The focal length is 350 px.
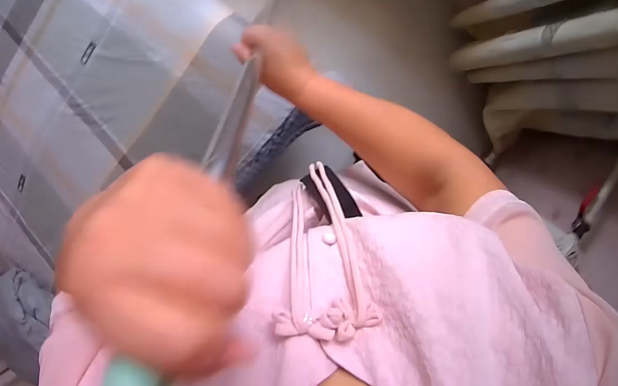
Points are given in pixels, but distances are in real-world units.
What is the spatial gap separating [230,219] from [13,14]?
4.286ft

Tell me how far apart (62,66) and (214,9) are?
1.701 ft

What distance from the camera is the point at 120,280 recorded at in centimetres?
9.5

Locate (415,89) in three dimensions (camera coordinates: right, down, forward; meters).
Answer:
(0.440, -0.387, 1.295)

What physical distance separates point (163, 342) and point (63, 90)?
1049 millimetres

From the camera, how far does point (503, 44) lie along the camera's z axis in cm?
77.6

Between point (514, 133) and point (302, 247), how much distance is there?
1.126 m

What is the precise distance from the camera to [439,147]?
0.338 m

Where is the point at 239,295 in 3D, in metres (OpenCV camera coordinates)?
(-0.021, 0.034, 0.108)

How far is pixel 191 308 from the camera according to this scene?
0.310 ft

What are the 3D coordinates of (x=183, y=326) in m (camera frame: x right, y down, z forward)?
(-0.034, 0.040, 0.091)

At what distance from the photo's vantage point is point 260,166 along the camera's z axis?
2.667 ft

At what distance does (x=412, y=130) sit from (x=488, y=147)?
918 mm

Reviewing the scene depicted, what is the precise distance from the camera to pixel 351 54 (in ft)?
4.281

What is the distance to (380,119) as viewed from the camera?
1.252ft

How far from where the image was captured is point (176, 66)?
742 mm

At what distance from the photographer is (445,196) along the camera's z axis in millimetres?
330
